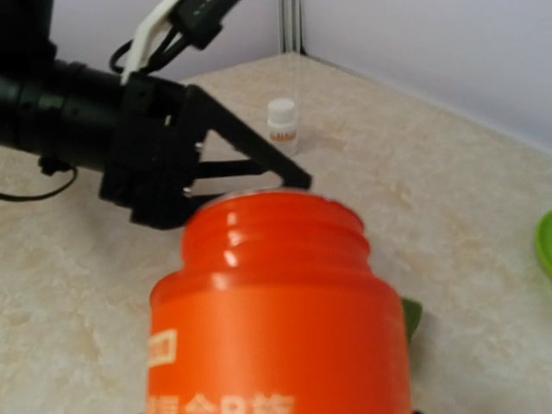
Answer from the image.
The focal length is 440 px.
Question: From the camera's point of view, is the tiny white bottle at [282, 122] or the spot at pixel [385, 107] farther away?
Answer: the spot at pixel [385, 107]

Question: Is the spot at pixel [72, 364] at less than 0.4 meters from the camera? (Y/N)
Answer: Y

Question: Nearer to camera: the spot at pixel [406, 201], or the spot at pixel [48, 33]?
Answer: the spot at pixel [48, 33]

Question: What's nearer the camera in this picture, the spot at pixel [294, 341] or the spot at pixel [541, 112]?
Answer: the spot at pixel [294, 341]

Question: what is distance between the tiny white bottle at [282, 122] and the spot at pixel [48, 33]
Answer: 0.287 meters

